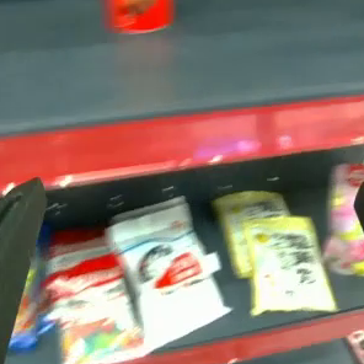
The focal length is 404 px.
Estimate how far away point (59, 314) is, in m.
0.619
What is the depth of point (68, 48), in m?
0.396
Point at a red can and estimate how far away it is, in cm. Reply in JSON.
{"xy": [138, 4], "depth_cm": 39.8}
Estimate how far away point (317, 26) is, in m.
0.418
